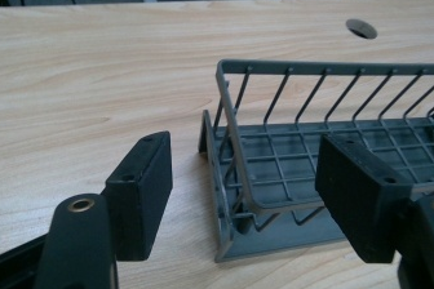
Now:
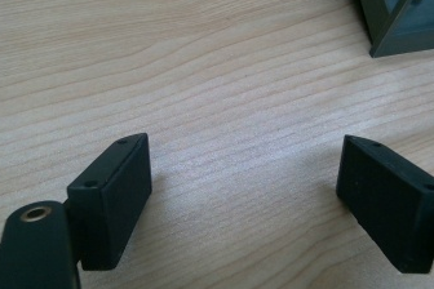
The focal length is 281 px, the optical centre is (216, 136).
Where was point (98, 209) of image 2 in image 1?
on the gripper
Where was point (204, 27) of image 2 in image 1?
[203, 275]
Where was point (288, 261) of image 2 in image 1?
out of view
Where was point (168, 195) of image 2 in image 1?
out of view
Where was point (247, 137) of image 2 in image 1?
out of view
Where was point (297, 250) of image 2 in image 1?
out of view
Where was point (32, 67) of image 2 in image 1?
out of view
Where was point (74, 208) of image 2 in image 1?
on the gripper
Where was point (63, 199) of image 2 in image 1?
on the gripper
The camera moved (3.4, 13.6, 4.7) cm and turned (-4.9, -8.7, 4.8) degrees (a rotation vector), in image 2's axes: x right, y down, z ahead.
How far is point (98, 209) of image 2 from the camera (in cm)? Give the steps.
Same point in image 1: it moves with the camera, so can't triangulate
Depth ≈ 6.2 cm
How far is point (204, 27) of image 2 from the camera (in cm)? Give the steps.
Same point in image 1: (203, 275)
Lens distortion: small
Without the rotation = (203, 275) rotated by (4.9, 8.7, -4.8) degrees = (256, 246)
Shift in y = 246 - 27 = 219 px
Pixels from centre = 246 - 136 = 110 px
Depth = (focal length × move down - pixels from centre × move ahead) / shift = (281 × 13.6 - 110 × 4.7) / 219 = (3821.6 - 517) / 219 = 3304.6 / 219 = 15.1 cm
